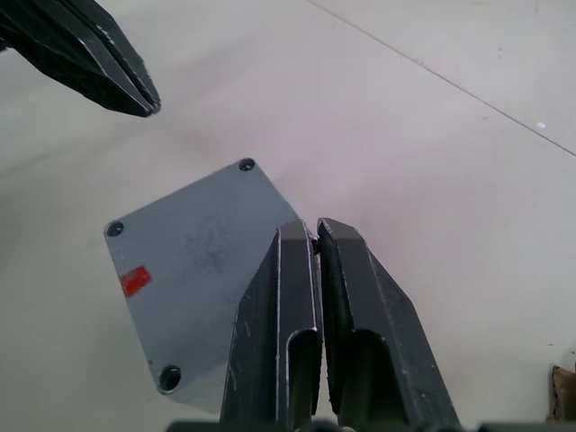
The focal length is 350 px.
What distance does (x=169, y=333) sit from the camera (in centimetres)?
11.2

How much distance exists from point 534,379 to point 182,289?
0.16 m

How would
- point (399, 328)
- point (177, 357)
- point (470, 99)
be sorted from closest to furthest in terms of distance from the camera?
point (399, 328) < point (177, 357) < point (470, 99)

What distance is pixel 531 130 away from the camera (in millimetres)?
249

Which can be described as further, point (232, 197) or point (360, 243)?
point (232, 197)

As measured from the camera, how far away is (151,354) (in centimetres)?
10.9

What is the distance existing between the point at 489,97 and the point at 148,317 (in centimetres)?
28.8

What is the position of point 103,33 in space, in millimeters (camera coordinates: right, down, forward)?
(-67, -65, 126)

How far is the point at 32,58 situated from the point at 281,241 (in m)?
0.12

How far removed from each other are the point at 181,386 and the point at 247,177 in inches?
3.21

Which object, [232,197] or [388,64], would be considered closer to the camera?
[232,197]

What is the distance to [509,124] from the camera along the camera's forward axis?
0.26m

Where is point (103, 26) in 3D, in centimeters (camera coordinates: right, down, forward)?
(-6.8, -6.8, 12.7)

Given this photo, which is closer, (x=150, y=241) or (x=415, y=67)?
(x=150, y=241)

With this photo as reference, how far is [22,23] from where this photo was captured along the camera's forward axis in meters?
0.12

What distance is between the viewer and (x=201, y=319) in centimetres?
11.4

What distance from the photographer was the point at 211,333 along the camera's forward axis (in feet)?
0.36

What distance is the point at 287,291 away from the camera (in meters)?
0.07

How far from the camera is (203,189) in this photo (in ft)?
0.48

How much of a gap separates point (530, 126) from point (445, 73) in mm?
85

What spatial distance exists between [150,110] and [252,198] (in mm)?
49

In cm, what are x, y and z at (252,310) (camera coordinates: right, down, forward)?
(-0.7, 1.8, 6.5)

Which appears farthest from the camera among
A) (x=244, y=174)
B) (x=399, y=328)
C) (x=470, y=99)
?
(x=470, y=99)
